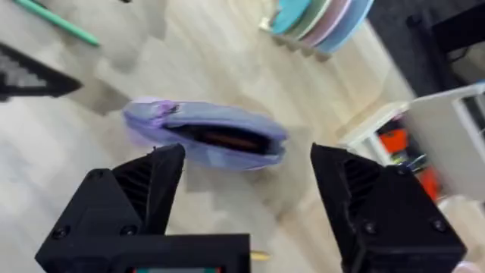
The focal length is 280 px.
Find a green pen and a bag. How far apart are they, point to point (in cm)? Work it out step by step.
Green pen: pixel (73, 30), depth ≈ 38.9 cm
Bag: pixel (231, 139), depth ≈ 38.0 cm
Gap across the image ≈ 27.1 cm
Depth gap = 38.9 − 38.0 = 0.9 cm
Straight-line distance = √(gap across the image² + depth gap²) = √(27.1² + 0.9²) = 27.1 cm
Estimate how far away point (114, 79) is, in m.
0.41
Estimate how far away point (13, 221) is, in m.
0.39
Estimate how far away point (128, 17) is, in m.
0.41
